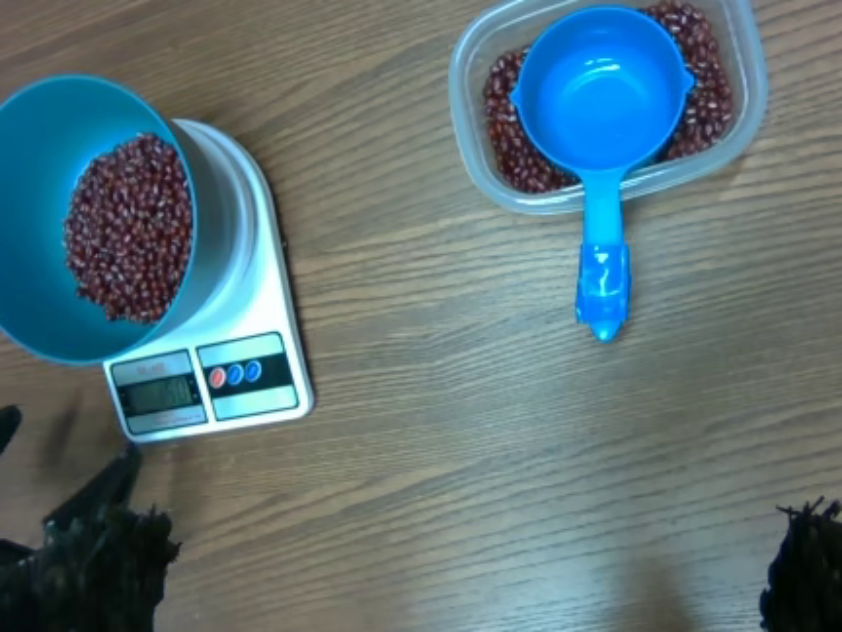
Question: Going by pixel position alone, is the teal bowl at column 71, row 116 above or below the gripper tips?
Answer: The teal bowl at column 71, row 116 appears above the gripper tips in the photo.

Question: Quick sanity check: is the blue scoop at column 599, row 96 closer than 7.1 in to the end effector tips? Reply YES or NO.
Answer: NO

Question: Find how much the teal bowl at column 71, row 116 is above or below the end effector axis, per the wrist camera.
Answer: Around 1 in up, I think.

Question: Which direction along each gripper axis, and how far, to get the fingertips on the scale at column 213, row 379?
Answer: Shift 7 in to the left, 6 in down and 12 in forward.

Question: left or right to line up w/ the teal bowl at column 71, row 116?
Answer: The teal bowl at column 71, row 116? left.

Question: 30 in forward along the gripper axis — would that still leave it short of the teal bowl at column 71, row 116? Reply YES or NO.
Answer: NO

